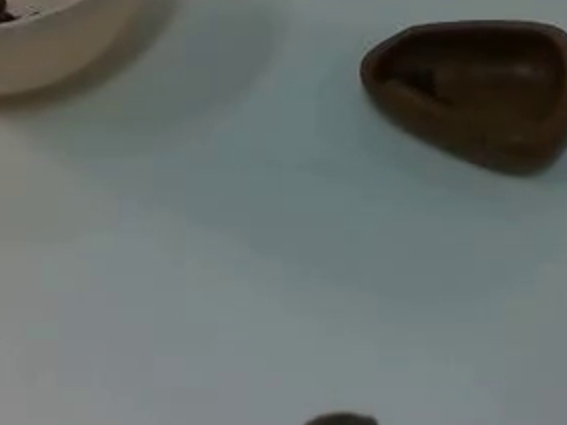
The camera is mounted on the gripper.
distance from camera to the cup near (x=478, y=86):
52.1 cm
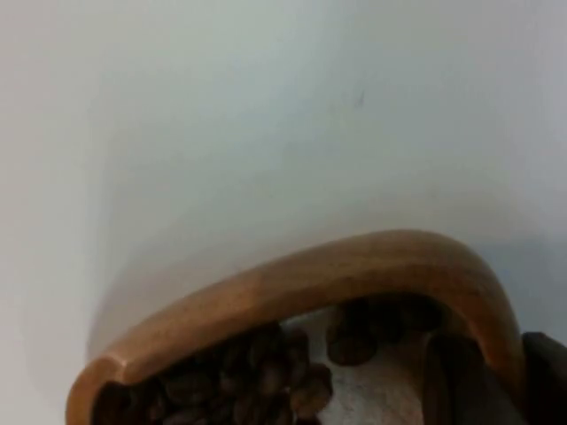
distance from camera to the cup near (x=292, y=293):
9.7 cm
